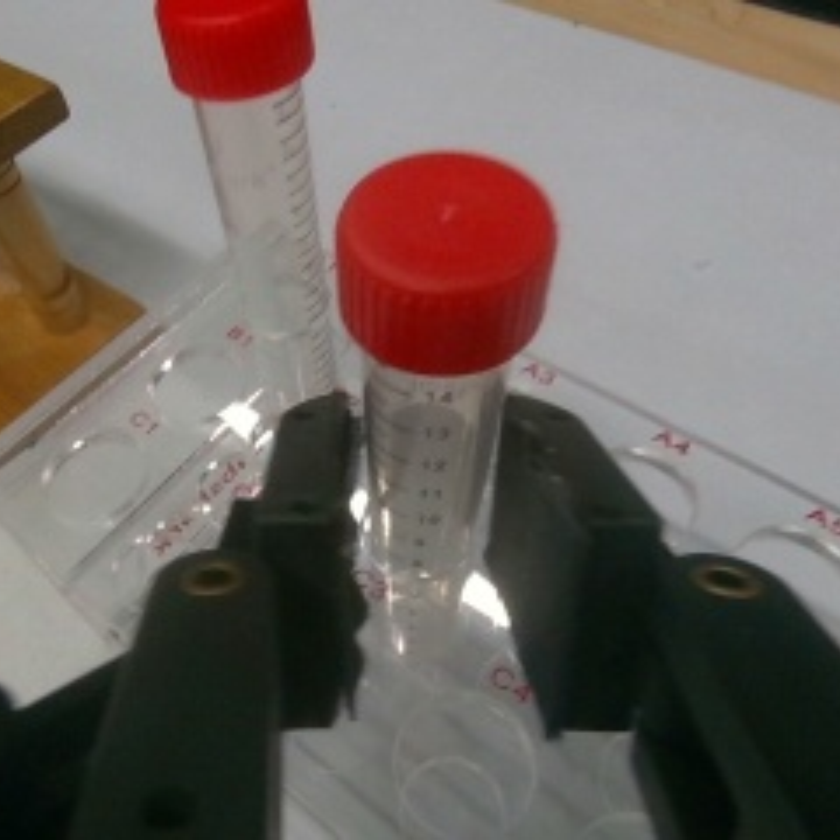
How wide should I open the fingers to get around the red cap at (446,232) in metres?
~0.015 meters.
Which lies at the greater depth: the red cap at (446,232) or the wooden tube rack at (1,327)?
The wooden tube rack.
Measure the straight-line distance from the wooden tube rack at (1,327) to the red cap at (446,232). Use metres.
~0.201 meters.
